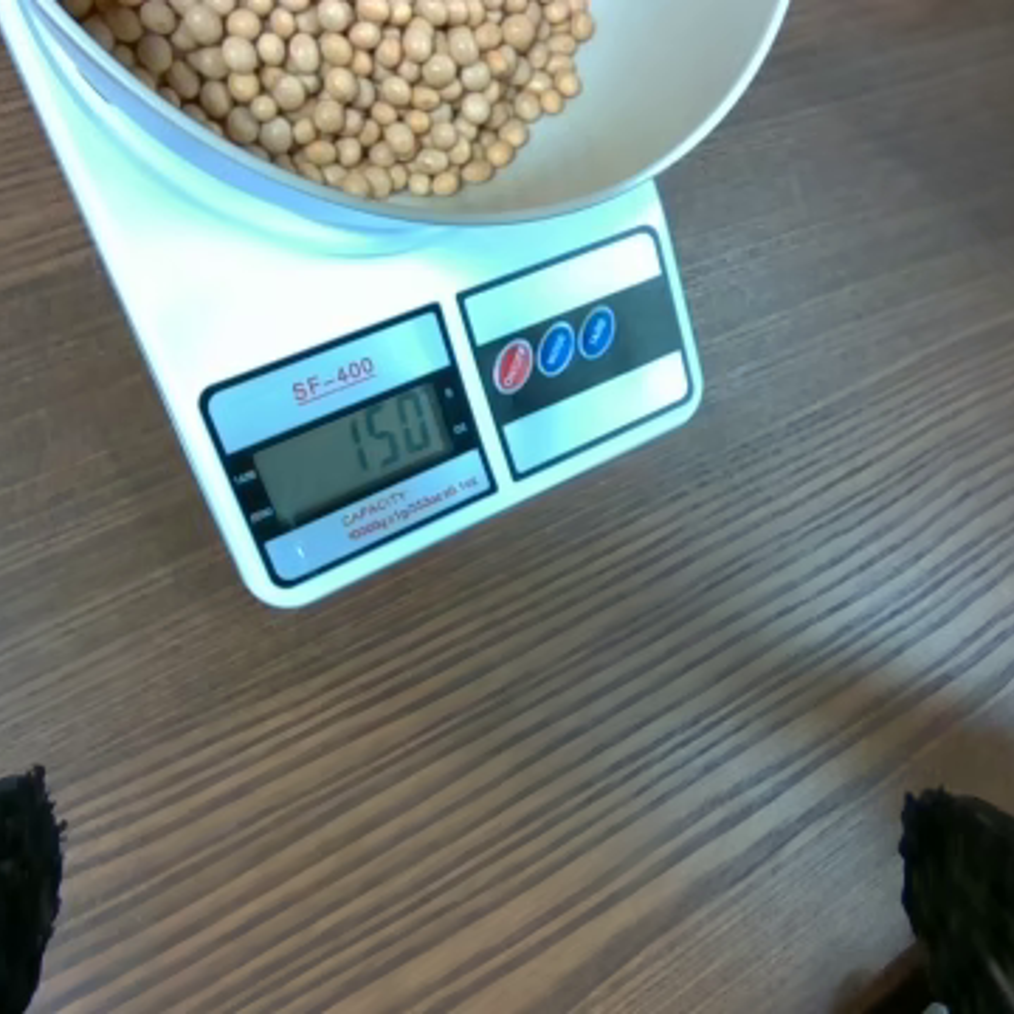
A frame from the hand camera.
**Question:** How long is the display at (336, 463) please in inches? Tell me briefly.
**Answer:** About 1.9 inches.

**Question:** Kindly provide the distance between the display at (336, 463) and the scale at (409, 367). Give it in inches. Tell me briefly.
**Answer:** Roughly 1.3 inches in a straight line.

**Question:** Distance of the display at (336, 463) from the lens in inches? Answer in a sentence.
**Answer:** The camera is 9.4 inches from the display at (336, 463).

